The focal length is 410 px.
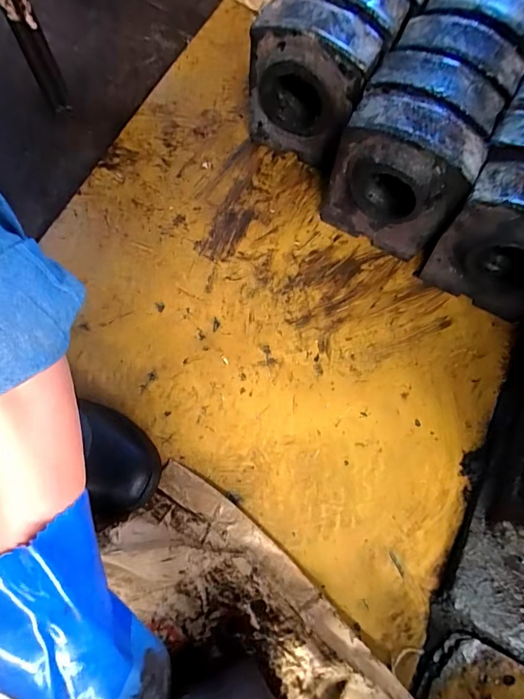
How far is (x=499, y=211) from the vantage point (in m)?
0.428

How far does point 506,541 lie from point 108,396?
0.503 meters

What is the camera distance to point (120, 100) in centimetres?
71.4

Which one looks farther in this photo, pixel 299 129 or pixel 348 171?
pixel 299 129

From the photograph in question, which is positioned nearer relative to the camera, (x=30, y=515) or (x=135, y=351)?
(x=30, y=515)

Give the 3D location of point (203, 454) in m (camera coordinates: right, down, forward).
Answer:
(-0.074, 0.133, 0.522)

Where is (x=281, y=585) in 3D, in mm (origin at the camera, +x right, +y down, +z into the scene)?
(22, 267, 469)

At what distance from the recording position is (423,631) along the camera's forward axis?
1.544ft

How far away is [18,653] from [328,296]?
1.597 ft

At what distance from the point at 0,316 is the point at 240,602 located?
404 mm

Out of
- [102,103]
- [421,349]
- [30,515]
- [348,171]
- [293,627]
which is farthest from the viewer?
[102,103]

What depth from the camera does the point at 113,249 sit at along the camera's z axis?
1.997ft

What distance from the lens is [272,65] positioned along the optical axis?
51.1cm

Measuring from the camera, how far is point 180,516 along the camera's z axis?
0.489 m

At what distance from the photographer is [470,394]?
54.6 cm

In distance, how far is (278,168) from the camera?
64.4 centimetres

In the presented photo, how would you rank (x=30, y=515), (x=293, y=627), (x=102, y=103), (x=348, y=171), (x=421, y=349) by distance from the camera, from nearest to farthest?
(x=30, y=515), (x=293, y=627), (x=348, y=171), (x=421, y=349), (x=102, y=103)

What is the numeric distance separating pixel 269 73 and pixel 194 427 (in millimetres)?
456

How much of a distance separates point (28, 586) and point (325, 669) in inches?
13.37

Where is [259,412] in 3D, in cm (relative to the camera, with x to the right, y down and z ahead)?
(-0.4, 8.1, 53.8)

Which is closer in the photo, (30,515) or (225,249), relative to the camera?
(30,515)

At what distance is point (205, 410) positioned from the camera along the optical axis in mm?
539

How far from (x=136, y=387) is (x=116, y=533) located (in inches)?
6.98
